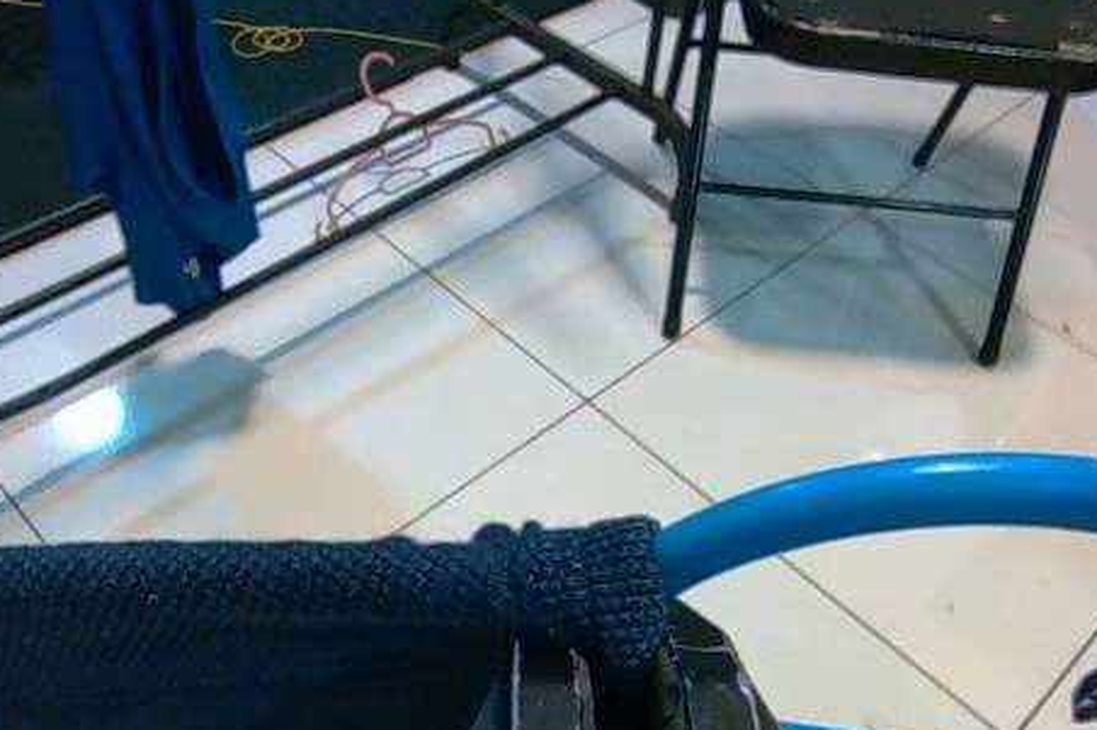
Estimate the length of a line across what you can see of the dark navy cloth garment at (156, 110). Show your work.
True size: about 14.3 cm
Edge pixels: (63, 129), (232, 95)
Size in the image = sqrt((232 - 63)^2 + (129 - 95)^2) = 172 px
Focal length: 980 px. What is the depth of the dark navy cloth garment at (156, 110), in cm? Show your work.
Depth = focal length * true size / size in the image = 980 * 14.3 / 172 = 81.5 cm
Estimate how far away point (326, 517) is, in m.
0.955
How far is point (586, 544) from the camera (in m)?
0.093
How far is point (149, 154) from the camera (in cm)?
78.9
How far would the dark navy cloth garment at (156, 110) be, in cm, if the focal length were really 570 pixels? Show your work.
Depth = focal length * true size / size in the image = 570 * 14.3 / 172 = 47.4 cm
